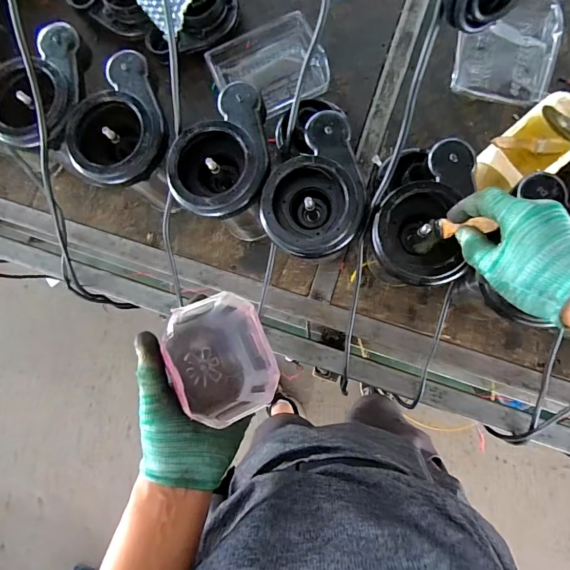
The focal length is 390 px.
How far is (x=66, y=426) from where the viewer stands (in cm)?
151.6

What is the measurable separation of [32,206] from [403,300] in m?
0.66

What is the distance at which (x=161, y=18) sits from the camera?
57.6 cm

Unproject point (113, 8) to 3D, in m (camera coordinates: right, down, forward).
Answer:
(-0.291, -0.472, 0.696)

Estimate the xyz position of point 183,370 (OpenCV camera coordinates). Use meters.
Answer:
(-0.090, 0.077, 0.360)

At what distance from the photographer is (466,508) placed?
0.39 m

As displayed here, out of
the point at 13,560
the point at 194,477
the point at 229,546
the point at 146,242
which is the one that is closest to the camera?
the point at 229,546

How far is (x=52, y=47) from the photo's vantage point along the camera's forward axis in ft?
1.75

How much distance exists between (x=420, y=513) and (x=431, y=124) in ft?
1.84

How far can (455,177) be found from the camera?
1.418ft

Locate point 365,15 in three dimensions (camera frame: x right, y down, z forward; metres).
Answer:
(0.134, -0.440, 0.638)

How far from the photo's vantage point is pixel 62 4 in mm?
737

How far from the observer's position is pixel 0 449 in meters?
1.49

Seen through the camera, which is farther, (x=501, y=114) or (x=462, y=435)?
(x=462, y=435)

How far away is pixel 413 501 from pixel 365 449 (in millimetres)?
124

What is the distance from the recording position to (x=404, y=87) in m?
0.63

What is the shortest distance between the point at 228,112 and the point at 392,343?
0.39 metres

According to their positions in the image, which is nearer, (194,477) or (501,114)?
(194,477)

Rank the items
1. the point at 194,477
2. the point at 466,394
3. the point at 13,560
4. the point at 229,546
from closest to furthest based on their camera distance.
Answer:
the point at 229,546 < the point at 194,477 < the point at 466,394 < the point at 13,560

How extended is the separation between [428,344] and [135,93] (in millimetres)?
521

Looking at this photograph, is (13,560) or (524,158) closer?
(524,158)

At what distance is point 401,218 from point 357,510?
30.9 centimetres

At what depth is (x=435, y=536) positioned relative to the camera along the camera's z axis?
296 millimetres
